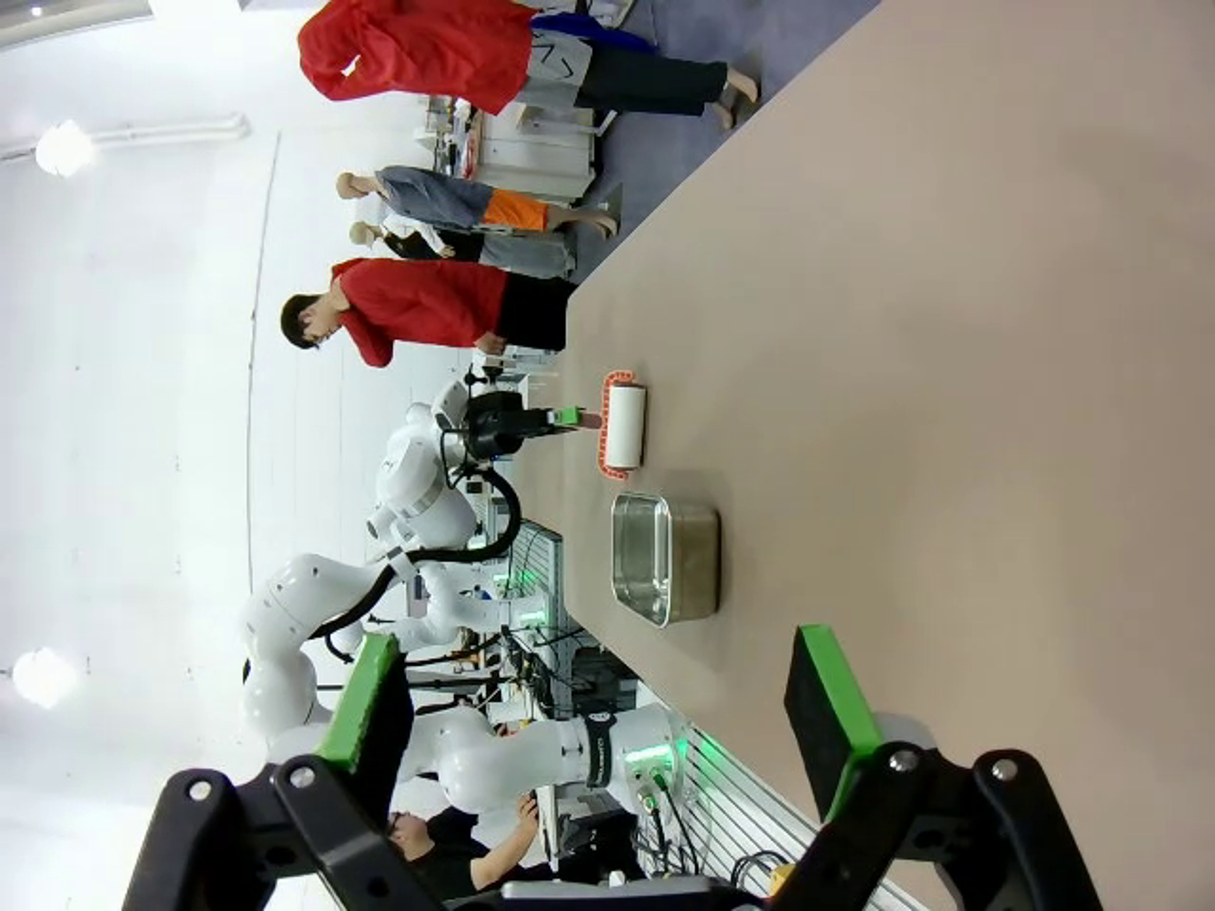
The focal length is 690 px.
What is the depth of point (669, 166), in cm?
302.0
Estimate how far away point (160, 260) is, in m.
3.863
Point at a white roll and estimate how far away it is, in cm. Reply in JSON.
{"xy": [627, 399], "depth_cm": 84.2}
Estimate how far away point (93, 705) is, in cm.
358.6
